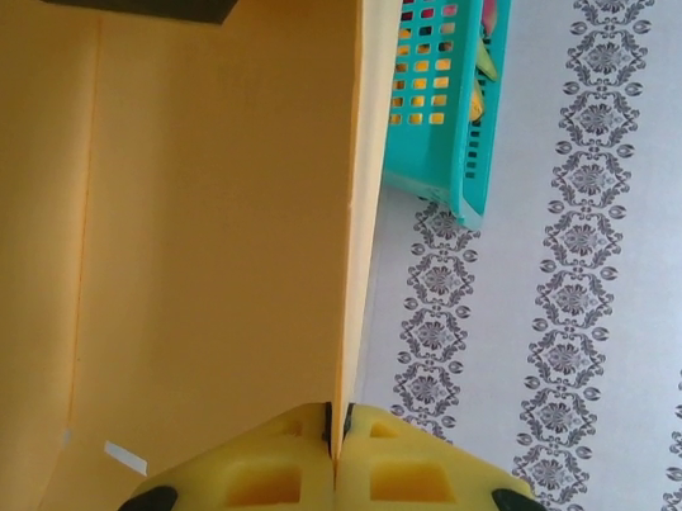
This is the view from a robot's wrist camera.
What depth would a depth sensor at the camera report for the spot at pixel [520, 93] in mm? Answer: approx. 508mm
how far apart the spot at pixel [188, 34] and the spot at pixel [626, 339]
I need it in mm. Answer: approx. 487mm
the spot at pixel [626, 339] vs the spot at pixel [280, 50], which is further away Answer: the spot at pixel [626, 339]
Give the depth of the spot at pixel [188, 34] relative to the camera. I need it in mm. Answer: approx. 146mm
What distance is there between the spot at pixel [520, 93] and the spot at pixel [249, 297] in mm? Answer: approx. 455mm
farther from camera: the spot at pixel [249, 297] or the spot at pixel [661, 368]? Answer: the spot at pixel [661, 368]
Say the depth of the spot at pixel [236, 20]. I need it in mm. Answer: approx. 140mm
